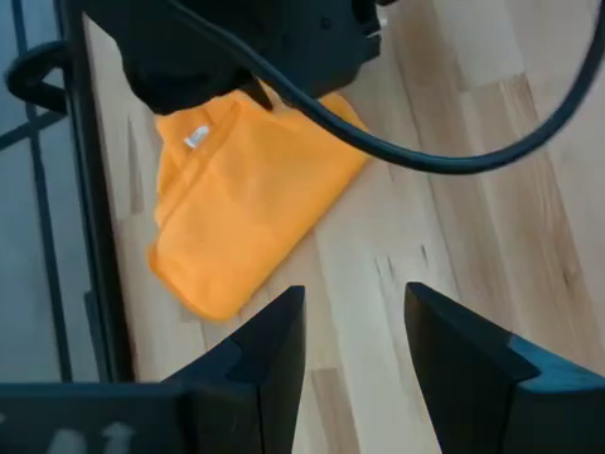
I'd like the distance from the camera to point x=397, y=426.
29.7 cm.

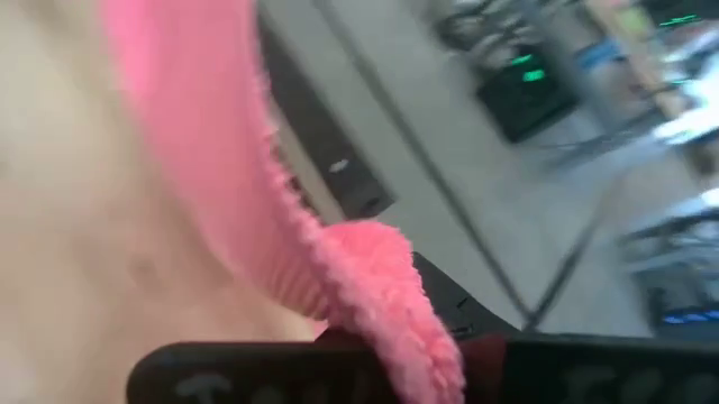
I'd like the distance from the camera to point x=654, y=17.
240.6 cm.

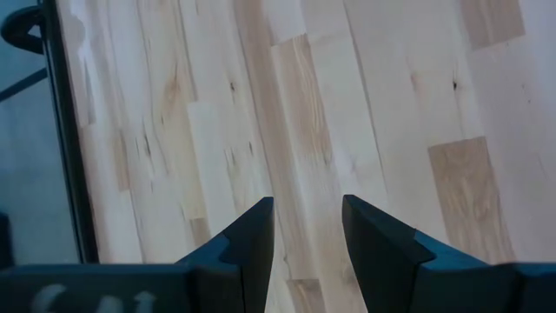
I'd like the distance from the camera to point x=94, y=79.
43.7 cm.

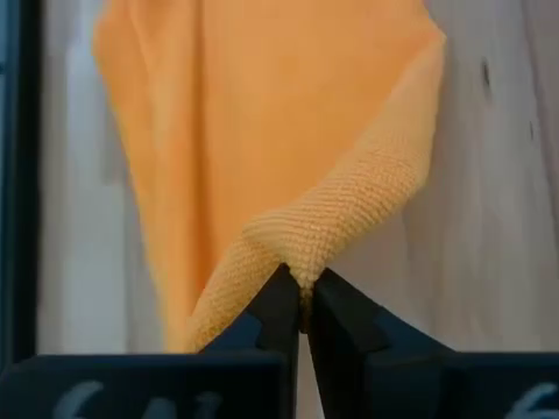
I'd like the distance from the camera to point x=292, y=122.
19.3 cm.

